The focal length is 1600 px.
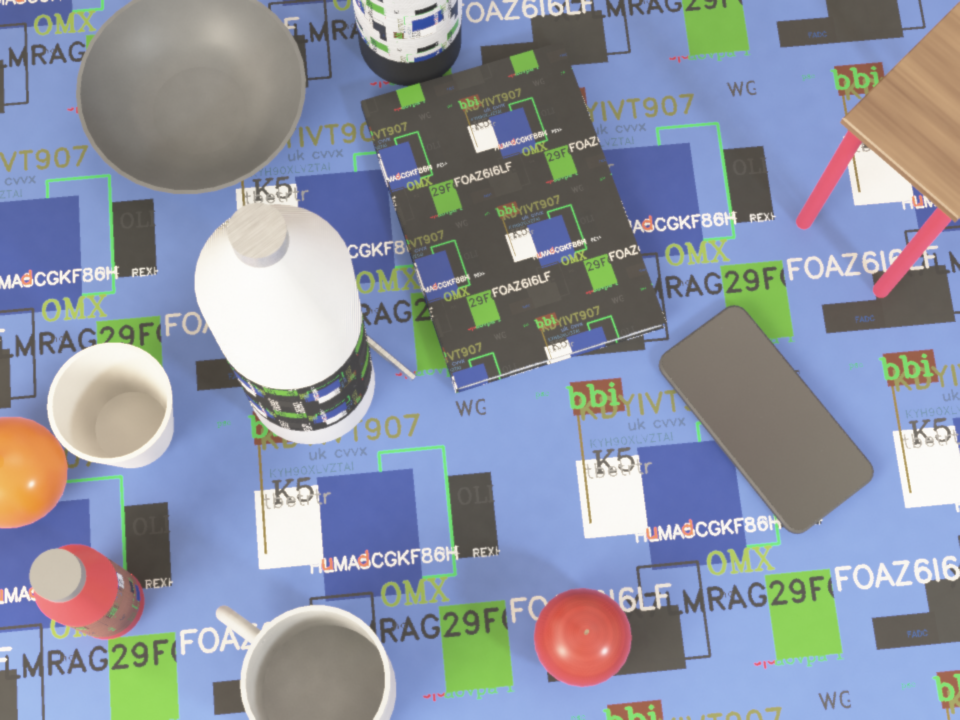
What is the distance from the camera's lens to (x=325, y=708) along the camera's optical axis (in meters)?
1.05

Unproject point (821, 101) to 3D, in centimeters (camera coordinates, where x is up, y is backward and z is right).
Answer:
(19.0, -117.4, 25.0)

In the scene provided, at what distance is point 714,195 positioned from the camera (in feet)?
3.79

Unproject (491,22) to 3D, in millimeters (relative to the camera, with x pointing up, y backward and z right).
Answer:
(250, -1188, 9)

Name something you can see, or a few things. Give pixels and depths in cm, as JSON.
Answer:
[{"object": "phone", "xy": [766, 419], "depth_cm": 110.3}, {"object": "bottle", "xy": [86, 591], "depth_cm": 95.2}]

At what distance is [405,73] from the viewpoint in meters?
1.15

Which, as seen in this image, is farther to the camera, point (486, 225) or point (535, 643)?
point (486, 225)

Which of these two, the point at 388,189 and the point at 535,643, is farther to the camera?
the point at 388,189

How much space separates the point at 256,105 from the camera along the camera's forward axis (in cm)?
116.3

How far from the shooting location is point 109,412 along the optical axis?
3.618 feet

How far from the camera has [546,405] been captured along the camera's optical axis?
1112 mm

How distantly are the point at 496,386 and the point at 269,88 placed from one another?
0.27 m

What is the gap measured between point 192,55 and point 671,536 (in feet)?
1.61

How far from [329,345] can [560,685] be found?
307mm

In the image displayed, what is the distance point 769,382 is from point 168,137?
0.46 metres

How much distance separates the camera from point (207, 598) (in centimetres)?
107.4

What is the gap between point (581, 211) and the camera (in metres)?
1.14

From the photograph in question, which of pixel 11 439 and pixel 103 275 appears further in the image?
pixel 103 275
